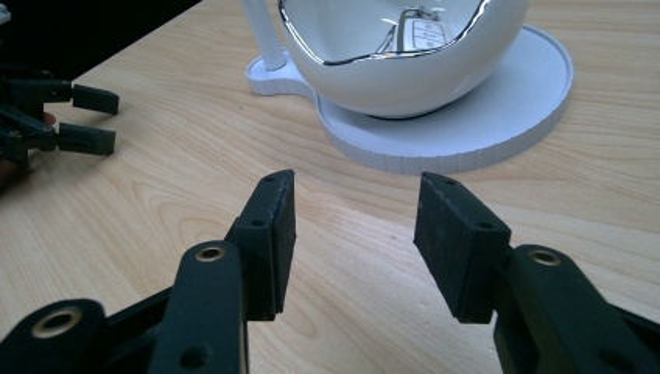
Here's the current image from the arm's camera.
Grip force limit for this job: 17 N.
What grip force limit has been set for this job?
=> 17 N
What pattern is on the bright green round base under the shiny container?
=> The base isn't green; it's pale bluish-white and looks plain.
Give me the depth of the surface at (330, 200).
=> I'd estimate 203 mm.
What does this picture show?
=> A dark two-fingered gripper is open above a wooden surface, facing a glossy white rounded container on a pale round base, with another dark gripper off to the left.
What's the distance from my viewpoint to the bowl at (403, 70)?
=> Looks like 160 mm.
